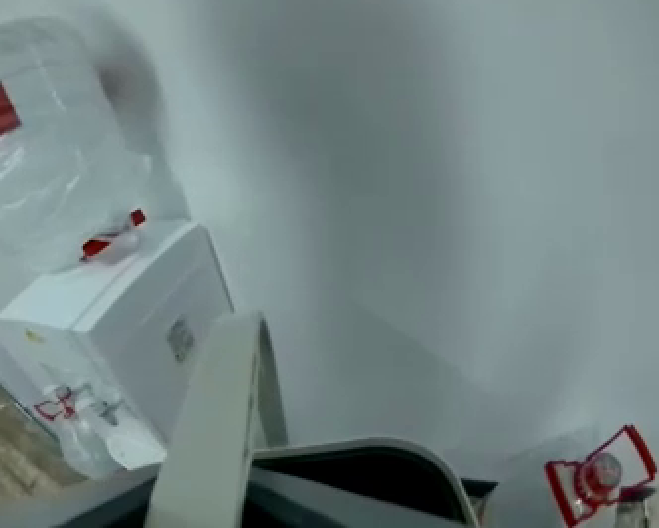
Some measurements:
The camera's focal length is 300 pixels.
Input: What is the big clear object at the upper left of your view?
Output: A large plastic water jug
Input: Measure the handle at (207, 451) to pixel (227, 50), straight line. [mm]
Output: 414
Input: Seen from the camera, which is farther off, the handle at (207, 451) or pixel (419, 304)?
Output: pixel (419, 304)
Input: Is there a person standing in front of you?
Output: No
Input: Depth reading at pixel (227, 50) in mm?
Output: 324
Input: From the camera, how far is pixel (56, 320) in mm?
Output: 237
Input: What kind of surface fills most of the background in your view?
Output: A plain, pale wall
